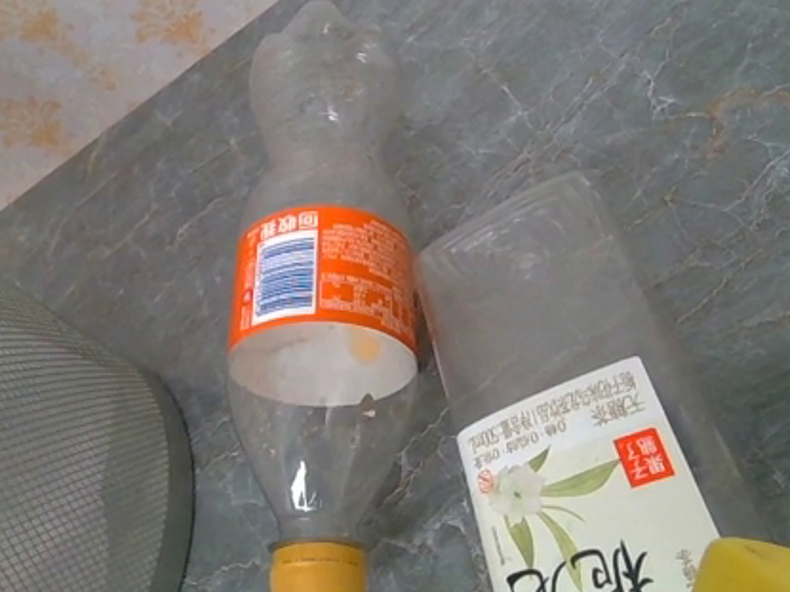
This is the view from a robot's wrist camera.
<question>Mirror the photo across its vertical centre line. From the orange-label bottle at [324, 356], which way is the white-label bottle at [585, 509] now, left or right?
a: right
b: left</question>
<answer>b</answer>
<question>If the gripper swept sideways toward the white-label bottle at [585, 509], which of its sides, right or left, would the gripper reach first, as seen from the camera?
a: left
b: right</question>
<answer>a</answer>
